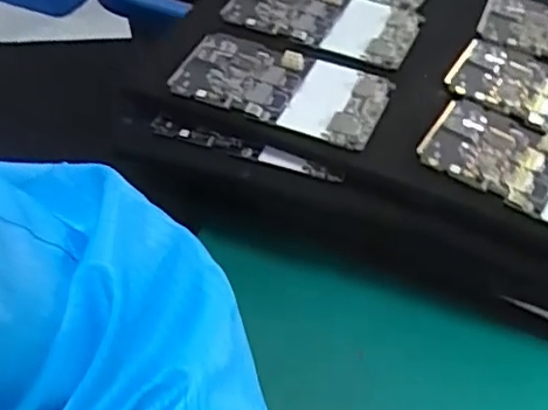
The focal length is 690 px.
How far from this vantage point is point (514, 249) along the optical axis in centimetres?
37.9

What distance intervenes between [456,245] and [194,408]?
0.627ft

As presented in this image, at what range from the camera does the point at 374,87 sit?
0.43 metres

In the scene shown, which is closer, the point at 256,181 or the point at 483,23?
the point at 256,181

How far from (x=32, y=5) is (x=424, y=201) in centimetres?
158.3

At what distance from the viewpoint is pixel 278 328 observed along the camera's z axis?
447mm

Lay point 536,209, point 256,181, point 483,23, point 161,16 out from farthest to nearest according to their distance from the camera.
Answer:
1. point 161,16
2. point 483,23
3. point 256,181
4. point 536,209

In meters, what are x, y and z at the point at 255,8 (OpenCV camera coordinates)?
(-0.013, -0.137, 0.481)

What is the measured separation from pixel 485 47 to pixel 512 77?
3.0 centimetres

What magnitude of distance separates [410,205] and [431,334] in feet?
0.30

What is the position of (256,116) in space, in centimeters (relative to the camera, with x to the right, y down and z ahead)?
(-1.0, -5.3, 41.3)

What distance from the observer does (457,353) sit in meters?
0.43

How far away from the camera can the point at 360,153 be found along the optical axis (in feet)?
1.31

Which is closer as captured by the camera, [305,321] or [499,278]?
[499,278]

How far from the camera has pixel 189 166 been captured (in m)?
0.43

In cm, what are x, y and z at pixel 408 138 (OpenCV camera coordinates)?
(7.8, -3.9, 39.9)

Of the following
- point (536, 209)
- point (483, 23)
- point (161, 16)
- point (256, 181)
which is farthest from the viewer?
point (161, 16)

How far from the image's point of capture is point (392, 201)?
0.40 m

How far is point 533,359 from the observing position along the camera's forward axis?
0.42 metres

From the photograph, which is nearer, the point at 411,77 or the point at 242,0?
the point at 411,77

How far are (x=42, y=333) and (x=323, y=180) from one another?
19.5 centimetres

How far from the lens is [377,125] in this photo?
1.337 ft

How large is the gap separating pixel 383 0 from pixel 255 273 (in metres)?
0.21
